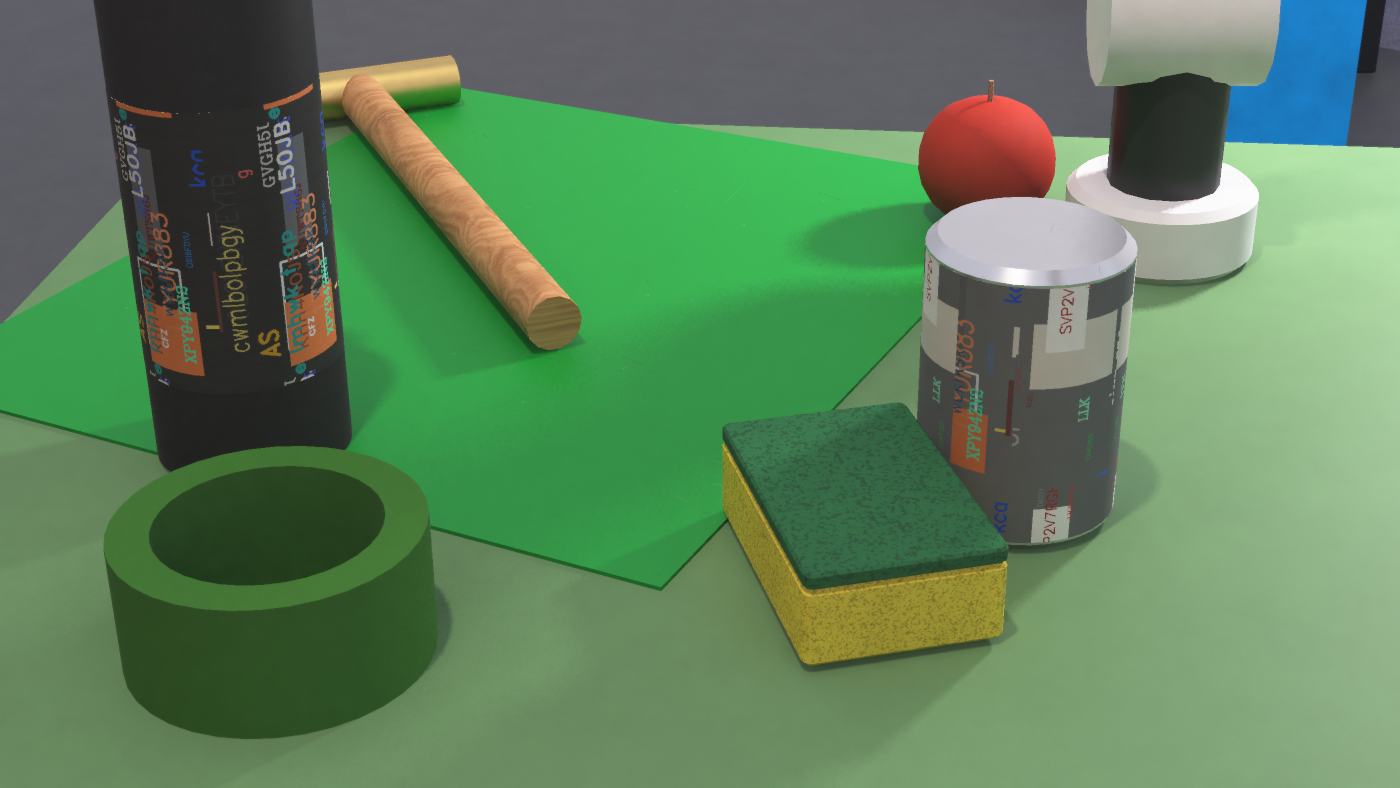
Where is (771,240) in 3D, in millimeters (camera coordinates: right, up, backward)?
(34, 74, -1013)

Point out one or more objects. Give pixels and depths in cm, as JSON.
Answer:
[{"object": "sponge", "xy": [862, 533], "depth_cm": 70.2}, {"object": "can", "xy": [1028, 360], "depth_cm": 72.5}]

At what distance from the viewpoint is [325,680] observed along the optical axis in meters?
0.66

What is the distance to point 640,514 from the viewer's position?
0.79 meters

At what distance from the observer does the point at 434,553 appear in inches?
30.09

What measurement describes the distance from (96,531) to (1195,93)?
0.51 m

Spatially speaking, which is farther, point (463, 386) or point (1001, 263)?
point (463, 386)

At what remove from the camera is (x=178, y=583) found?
2.159 ft

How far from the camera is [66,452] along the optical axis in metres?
0.83

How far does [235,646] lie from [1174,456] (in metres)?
0.38

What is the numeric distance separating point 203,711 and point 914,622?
0.23 metres

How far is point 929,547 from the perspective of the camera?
694 mm

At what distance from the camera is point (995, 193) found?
0.99 metres

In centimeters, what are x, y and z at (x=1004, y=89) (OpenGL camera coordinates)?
(47.4, 47.4, -329.1)

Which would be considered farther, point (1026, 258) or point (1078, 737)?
point (1026, 258)

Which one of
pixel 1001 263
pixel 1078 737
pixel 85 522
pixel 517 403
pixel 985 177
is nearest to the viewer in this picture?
pixel 1078 737

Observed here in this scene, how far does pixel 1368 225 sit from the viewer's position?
3.375 feet

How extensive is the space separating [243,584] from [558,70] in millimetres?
2711
